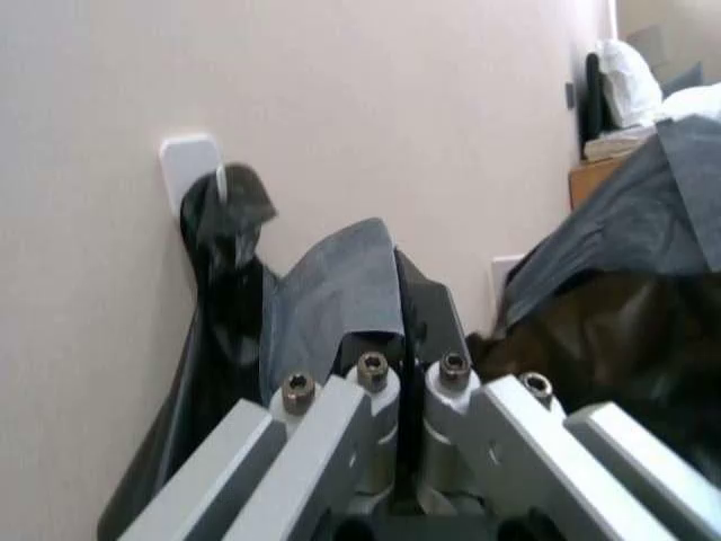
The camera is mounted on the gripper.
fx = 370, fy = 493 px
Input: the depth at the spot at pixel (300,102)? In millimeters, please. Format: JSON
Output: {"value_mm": 405}
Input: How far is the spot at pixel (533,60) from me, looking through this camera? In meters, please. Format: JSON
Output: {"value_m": 1.176}
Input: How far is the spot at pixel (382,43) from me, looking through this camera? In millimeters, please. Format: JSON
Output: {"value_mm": 536}
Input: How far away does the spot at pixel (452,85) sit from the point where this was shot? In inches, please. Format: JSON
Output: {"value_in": 28.2}
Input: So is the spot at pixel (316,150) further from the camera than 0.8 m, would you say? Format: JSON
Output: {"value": false}
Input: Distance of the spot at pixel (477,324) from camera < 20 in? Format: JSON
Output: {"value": false}
